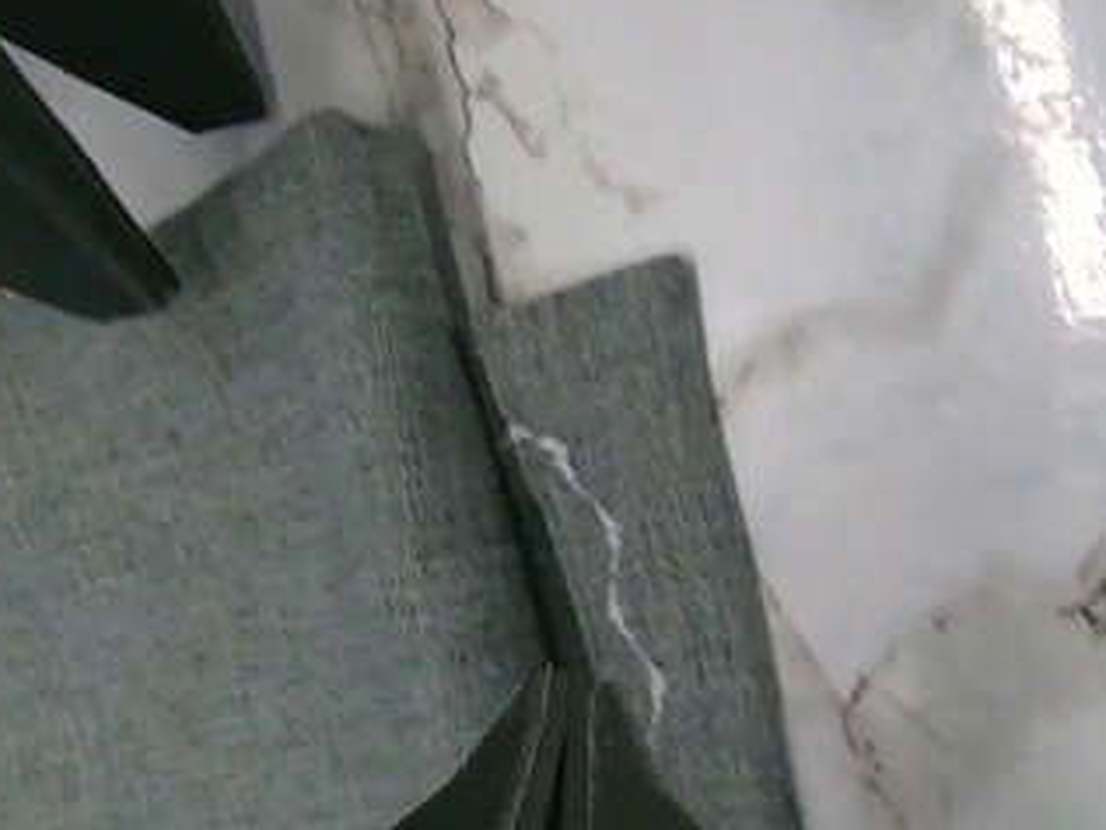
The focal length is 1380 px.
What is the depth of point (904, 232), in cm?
17.1
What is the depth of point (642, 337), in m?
0.184
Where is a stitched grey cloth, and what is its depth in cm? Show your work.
Location: (596, 372)
Opposite edges: (578, 623), (756, 585)
Apparent size = √((756 - 578)² + (623 - 585)²) = 182 px
True size ≈ 2.6 cm
Depth = focal length × true size / apparent size = 1380 × 2.6 / 182 = 19.7 cm
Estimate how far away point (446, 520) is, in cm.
19.0
